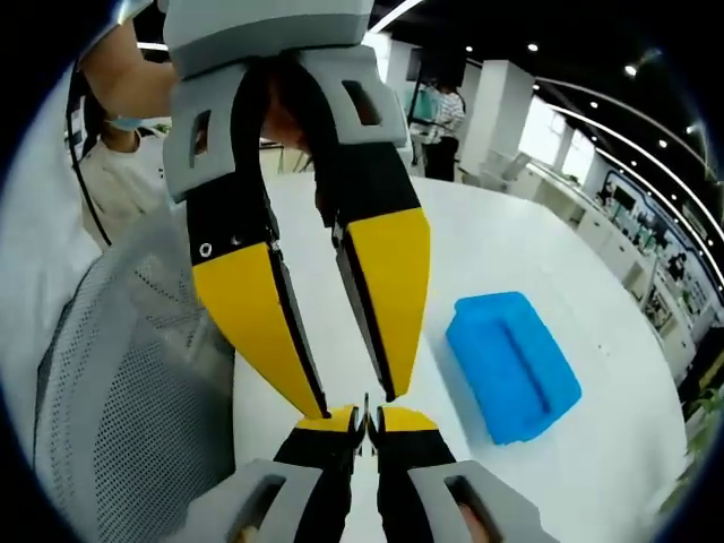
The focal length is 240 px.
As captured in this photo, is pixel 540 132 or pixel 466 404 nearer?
pixel 466 404

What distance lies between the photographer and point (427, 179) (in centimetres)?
71.4

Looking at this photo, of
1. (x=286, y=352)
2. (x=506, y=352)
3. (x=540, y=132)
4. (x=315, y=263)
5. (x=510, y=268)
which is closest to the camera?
(x=286, y=352)

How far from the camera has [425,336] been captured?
0.276 metres

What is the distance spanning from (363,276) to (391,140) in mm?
42

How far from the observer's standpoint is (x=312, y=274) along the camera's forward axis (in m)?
0.327

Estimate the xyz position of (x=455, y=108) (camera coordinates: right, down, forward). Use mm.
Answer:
(771, -1548, 1499)

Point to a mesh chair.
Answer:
(125,372)

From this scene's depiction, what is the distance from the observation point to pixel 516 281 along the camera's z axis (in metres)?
0.384

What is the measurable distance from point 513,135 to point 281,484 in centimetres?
467.7

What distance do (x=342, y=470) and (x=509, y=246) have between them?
56.4 cm

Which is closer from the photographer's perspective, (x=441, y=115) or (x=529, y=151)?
(x=441, y=115)

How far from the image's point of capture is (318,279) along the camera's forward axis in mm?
320

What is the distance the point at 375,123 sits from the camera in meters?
0.060

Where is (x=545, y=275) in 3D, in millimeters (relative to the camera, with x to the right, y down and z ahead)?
(400, -31, 420)

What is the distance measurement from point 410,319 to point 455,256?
1.224 feet

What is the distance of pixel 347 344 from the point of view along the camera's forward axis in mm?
256

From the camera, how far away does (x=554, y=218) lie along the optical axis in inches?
30.38
